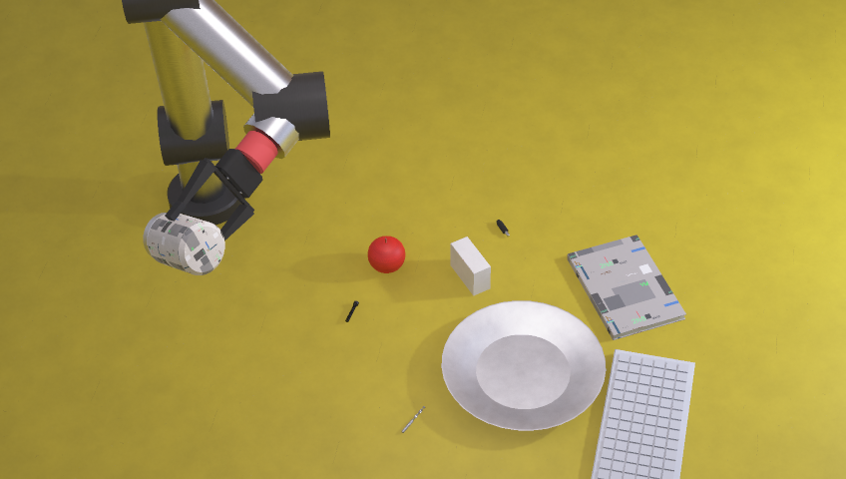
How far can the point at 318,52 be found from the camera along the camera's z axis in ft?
9.342

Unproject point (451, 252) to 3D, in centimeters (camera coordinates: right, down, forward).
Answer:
(4.9, 2.3, 242.1)

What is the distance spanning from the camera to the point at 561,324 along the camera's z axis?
91.94 inches

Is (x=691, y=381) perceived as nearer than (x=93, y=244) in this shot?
Yes

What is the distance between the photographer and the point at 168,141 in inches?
94.16

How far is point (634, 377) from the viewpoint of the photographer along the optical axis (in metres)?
2.257

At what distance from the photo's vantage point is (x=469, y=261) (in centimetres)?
237.7

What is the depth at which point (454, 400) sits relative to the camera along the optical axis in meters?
2.254

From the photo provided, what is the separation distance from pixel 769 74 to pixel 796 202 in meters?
0.350

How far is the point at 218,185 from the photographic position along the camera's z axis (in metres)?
2.505

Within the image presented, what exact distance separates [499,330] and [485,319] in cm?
2.9

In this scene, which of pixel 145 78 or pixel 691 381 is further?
pixel 145 78

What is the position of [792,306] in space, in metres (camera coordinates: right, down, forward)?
(0.618, 0.113, 2.373)

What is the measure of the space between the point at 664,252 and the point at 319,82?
2.308ft

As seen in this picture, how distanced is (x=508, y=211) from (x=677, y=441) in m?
0.565

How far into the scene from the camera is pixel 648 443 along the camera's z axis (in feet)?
7.123
